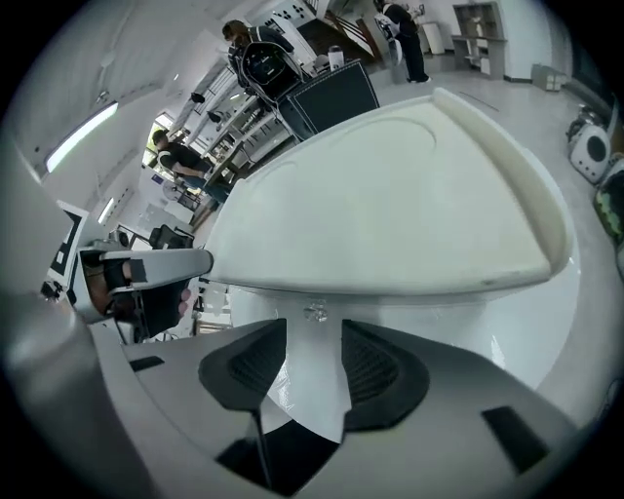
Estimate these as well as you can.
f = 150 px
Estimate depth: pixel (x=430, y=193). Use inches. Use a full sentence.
The camera sees pixel (x=430, y=193) at a depth of 3 in.

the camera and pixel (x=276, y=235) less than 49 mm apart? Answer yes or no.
no

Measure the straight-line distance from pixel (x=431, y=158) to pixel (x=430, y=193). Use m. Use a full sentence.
Going straight from pixel (x=431, y=158) to pixel (x=430, y=193) covers 0.03 m.

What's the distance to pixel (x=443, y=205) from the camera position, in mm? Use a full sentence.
The camera is separated from pixel (x=443, y=205) by 62 mm.

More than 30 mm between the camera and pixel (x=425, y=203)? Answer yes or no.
yes

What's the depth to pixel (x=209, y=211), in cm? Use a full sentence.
The distance from the camera to pixel (x=209, y=211) is 350 cm.

